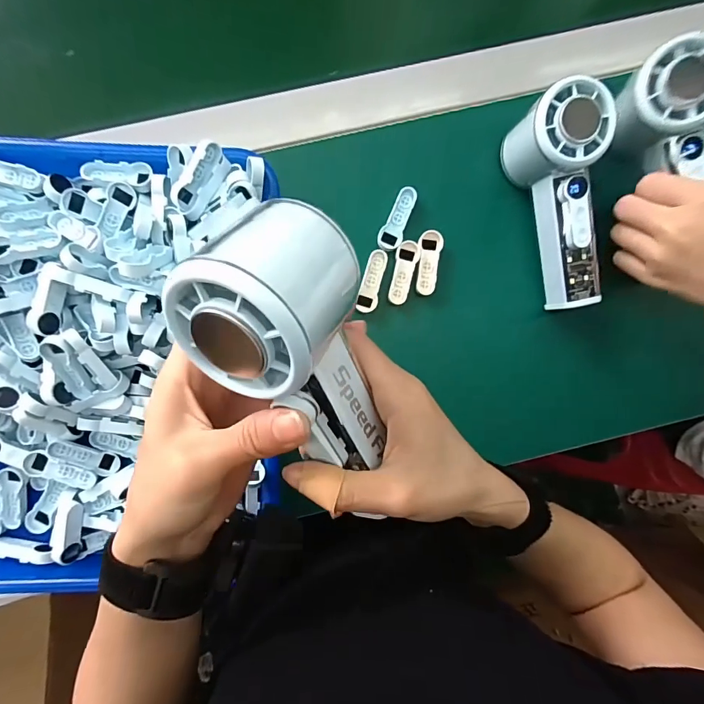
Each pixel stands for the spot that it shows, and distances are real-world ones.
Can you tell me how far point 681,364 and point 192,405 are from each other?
413mm

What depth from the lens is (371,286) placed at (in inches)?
13.58

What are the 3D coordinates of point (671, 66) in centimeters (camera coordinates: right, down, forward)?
(21.2, -18.7, 31.0)

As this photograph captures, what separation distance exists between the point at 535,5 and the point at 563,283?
1052mm

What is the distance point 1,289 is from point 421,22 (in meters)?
1.23

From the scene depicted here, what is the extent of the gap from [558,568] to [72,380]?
359mm

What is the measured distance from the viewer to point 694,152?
32.1 cm

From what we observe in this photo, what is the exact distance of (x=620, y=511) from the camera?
3.875 feet

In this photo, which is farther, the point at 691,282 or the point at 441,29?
the point at 441,29

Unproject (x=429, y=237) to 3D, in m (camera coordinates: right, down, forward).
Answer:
(0.061, -0.089, 0.351)

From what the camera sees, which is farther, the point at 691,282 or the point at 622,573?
the point at 691,282

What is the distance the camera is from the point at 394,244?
0.35 metres

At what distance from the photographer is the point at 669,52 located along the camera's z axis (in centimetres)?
31.1

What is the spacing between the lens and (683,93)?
312 millimetres

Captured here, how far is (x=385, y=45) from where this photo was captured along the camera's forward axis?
3.906ft

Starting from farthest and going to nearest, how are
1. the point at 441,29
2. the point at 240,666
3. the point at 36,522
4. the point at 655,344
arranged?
the point at 441,29 > the point at 655,344 > the point at 36,522 > the point at 240,666

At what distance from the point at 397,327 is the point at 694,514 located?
3.833 ft

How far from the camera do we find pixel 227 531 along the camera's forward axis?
22.8 centimetres

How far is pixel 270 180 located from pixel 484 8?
1095 millimetres

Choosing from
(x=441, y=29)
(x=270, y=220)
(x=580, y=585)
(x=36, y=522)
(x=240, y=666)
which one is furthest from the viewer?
(x=441, y=29)

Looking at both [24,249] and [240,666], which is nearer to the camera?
[240,666]

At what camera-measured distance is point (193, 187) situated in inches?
11.74

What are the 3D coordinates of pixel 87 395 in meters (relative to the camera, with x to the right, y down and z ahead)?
(-0.196, 0.033, 0.292)
